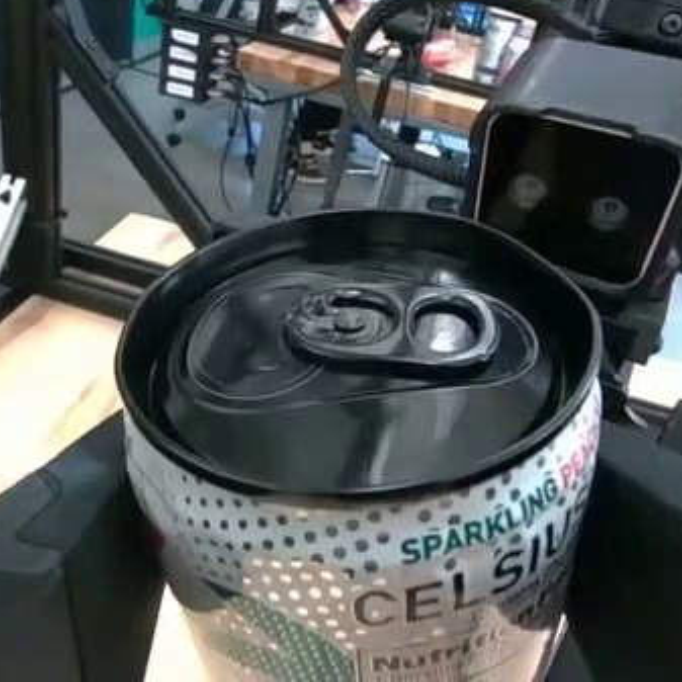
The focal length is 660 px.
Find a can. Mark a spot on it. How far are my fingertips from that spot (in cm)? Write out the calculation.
Where the fingertips would meet: at (367, 424), depth ≈ 10.9 cm
Can: at (359, 359), depth ≈ 7.6 cm
Ahead = object depth - fingertip depth = 7.6 - 10.9 = -3.3 cm
Right of the fingertips ≈ -0.4 cm
Down from the fingertips ≈ -1.3 cm
Distance = sqrt(ahead^2 + right^2 + down^2) = sqrt((-3.3)^2 + (-0.4)^2 + (-1.3)^2) = 3.6 cm
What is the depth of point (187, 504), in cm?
7.0
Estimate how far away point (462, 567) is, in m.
0.068
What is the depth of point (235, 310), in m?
0.089
